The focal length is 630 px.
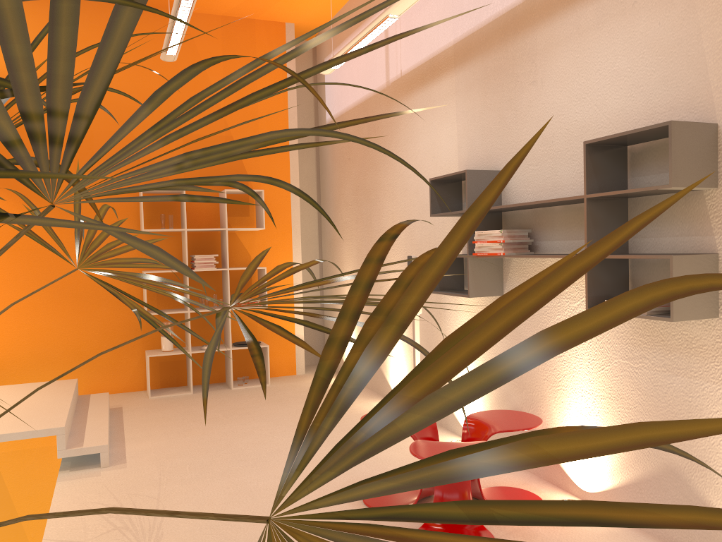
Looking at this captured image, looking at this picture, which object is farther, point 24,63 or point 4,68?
point 4,68

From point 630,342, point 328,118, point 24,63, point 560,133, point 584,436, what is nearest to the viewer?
point 584,436

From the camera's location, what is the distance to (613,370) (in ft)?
10.2

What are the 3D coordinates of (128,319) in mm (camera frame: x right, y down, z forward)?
(-2327, 484, 6263)

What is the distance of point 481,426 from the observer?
10.8ft

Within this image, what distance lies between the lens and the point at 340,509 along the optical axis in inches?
131

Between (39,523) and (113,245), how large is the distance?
5033 millimetres

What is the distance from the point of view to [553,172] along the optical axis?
3470 mm

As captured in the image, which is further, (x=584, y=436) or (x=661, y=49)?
(x=661, y=49)

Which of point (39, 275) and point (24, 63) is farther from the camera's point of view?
point (39, 275)

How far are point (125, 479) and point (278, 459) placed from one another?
95cm

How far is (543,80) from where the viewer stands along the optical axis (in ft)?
11.5

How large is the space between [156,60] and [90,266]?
4.91 meters

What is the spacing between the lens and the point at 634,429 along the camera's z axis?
1.98 ft

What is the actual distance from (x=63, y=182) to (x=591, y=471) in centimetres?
526

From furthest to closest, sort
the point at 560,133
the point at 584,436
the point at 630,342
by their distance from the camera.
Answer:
the point at 560,133
the point at 630,342
the point at 584,436

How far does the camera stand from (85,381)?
613cm

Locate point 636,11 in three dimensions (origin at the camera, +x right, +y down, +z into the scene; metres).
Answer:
(1.27, -1.20, 2.89)

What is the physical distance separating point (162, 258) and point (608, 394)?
263 cm

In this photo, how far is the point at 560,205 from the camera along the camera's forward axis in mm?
3426

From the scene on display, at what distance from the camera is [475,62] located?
4.15m

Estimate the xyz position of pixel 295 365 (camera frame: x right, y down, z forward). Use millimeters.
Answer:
(-722, 1050, 6923)

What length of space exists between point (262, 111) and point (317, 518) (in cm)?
647
